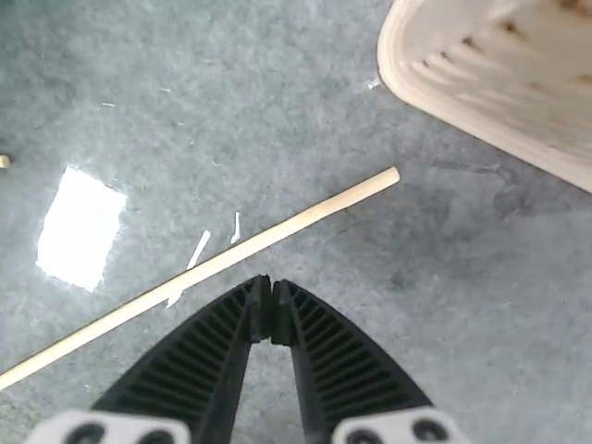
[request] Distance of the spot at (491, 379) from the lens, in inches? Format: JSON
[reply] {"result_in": 6.9}
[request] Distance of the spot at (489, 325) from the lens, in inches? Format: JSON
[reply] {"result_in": 6.7}
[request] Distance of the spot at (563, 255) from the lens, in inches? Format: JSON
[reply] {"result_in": 6.5}
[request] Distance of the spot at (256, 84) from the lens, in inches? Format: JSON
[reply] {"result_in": 5.9}
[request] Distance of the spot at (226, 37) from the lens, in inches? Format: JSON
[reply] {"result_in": 5.8}
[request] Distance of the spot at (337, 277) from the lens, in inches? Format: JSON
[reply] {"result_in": 6.5}
